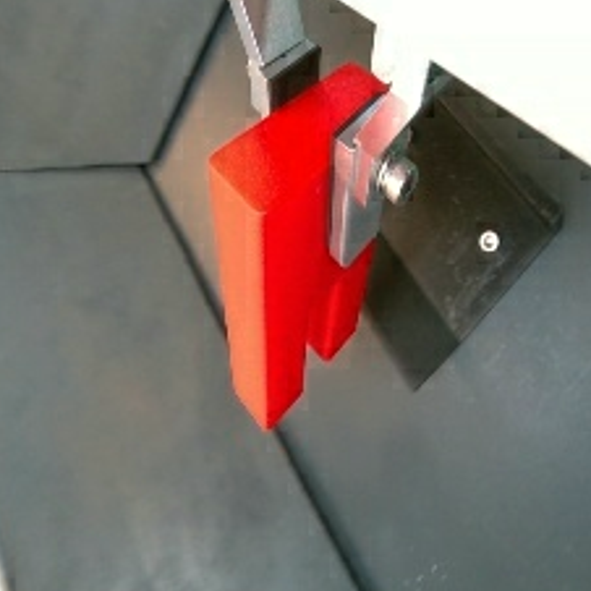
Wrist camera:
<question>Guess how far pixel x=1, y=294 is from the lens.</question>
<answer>Around 37.0 cm</answer>
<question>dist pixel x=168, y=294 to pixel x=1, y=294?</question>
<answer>Around 15.1 cm</answer>
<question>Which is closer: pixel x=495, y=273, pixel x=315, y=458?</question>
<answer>Pixel x=495, y=273</answer>
